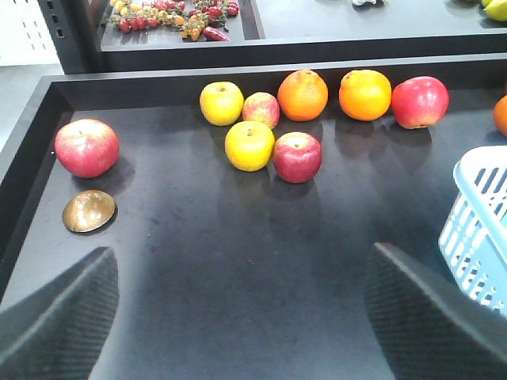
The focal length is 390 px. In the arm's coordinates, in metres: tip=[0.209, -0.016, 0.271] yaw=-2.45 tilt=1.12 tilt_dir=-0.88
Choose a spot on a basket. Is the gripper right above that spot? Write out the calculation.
Basket: pixel (472, 241)
Where the gripper would land: below the picture
Error right in the picture ≈ 0.260 m
Error up in the picture ≈ 0.179 m
Picture right, in the arm's axes = (cos(yaw), sin(yaw)) = (cos(-2.45), sin(-2.45)) = (-0.770, -0.638)
Picture up, in the arm's axes = (-sin(yaw), cos(yaw)) = (0.638, -0.770)
Move = error right × picture right + error up × picture up = 0.260 × (-0.770, -0.638) + 0.179 × (0.638, -0.770) = (-0.086, -0.304) m
Target = tip + move = (0.209, -0.016) + (-0.086, -0.304) = (0.123, -0.320) m
Length of the move = √((-0.086)² + (-0.304)²) = 0.316 m
Lined up (within 0.02 m)? 0.316 ≥ 0.02, so no
